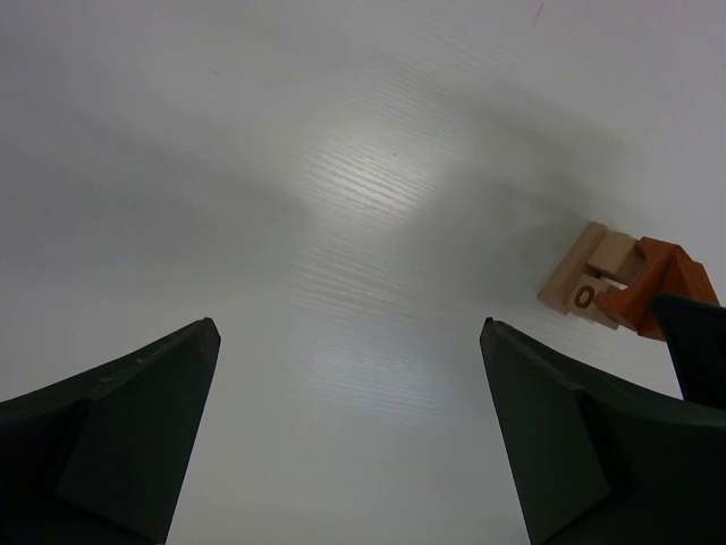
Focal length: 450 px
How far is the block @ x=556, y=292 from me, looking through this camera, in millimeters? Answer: 348
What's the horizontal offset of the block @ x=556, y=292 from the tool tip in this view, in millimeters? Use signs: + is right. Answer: 156
